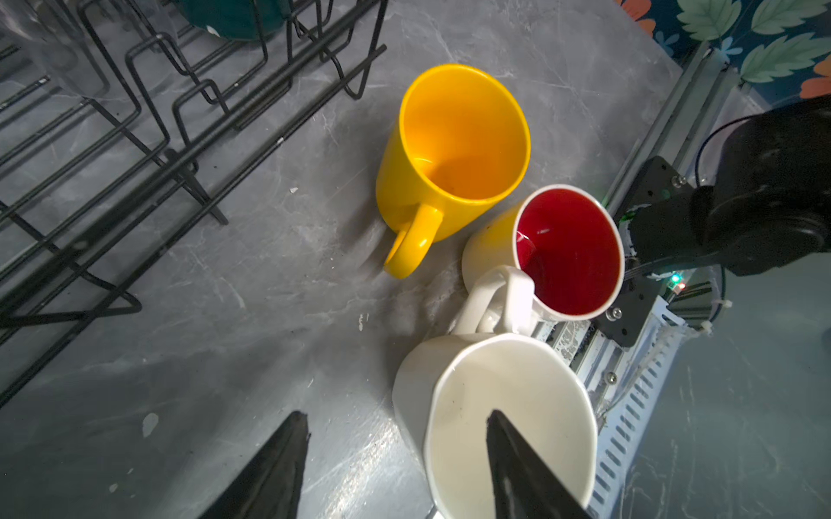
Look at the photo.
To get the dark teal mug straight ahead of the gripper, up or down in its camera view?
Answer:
up
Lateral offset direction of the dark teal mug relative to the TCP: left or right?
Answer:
left
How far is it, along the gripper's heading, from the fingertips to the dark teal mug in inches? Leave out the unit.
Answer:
7.4
